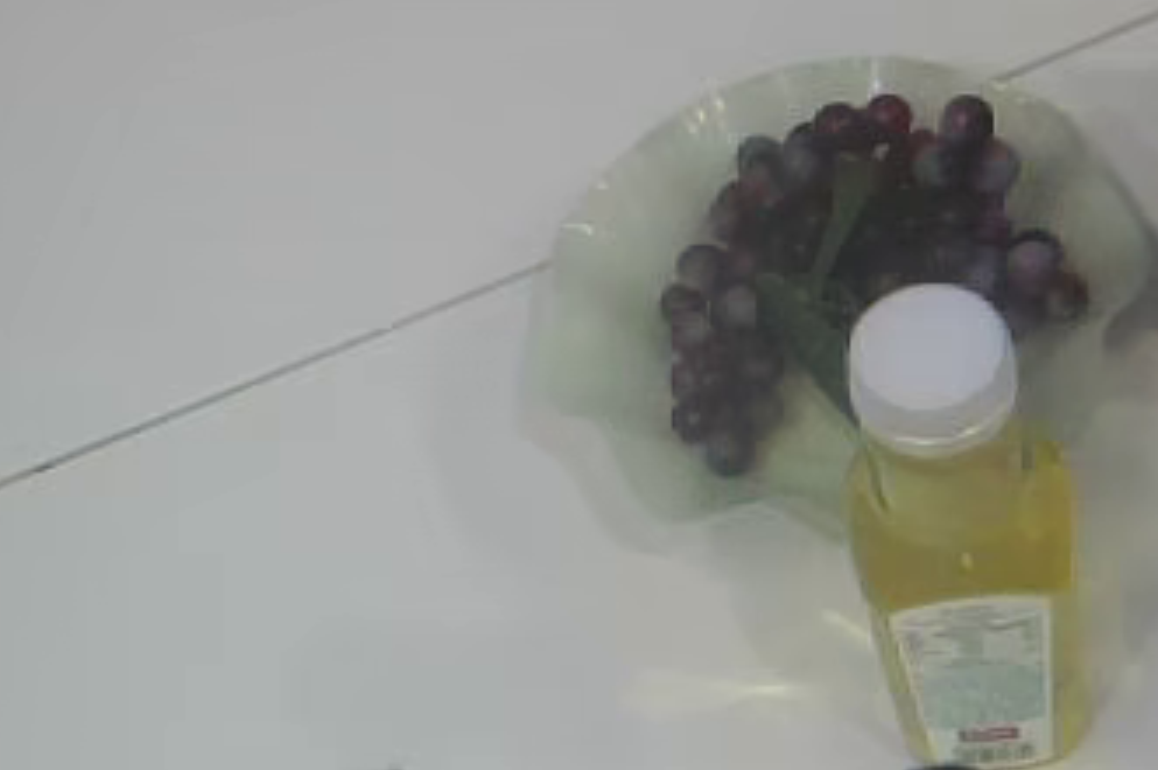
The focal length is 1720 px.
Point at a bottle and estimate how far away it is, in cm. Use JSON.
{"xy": [960, 495], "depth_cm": 43.7}
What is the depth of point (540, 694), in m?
0.622
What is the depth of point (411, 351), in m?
0.725
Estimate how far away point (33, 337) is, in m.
0.786
